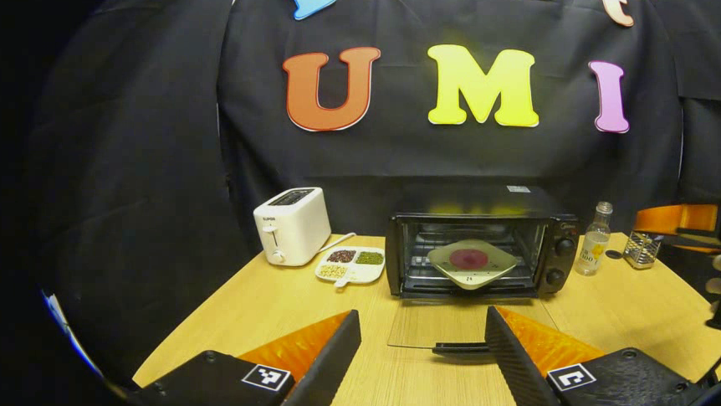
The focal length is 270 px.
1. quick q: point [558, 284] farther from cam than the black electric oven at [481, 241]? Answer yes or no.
no
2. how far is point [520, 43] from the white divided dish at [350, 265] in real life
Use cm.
85.1 centimetres
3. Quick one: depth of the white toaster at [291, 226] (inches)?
22.8 inches
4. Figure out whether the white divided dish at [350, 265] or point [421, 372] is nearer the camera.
point [421, 372]
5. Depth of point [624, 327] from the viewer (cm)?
23.0 centimetres
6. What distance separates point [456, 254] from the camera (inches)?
18.8 inches
